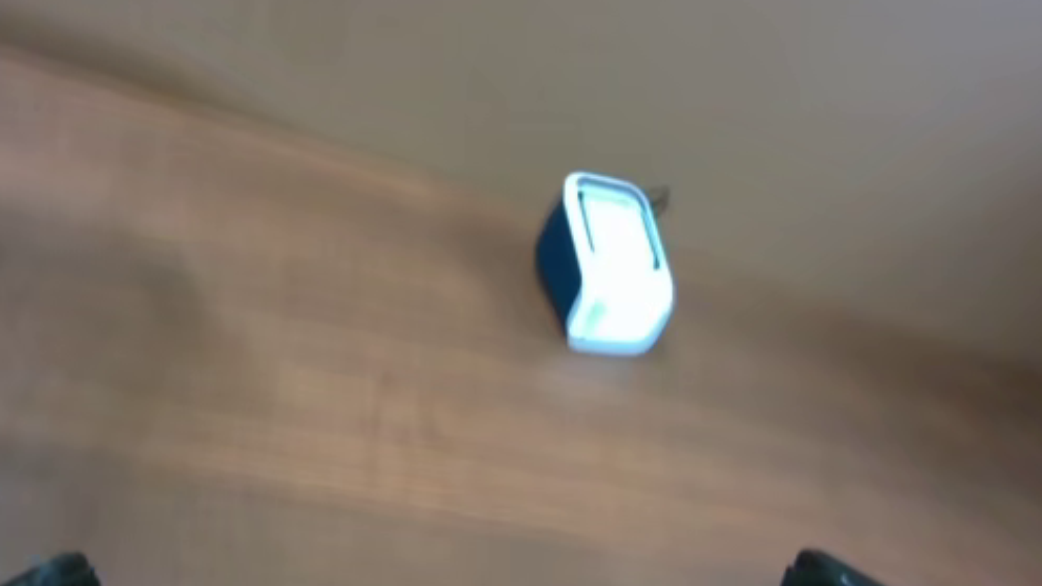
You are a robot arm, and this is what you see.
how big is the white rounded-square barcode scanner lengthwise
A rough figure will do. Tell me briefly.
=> Maybe 6 in.
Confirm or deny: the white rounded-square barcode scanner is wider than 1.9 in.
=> Yes.
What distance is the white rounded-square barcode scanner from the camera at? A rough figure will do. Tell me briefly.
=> 21 in.
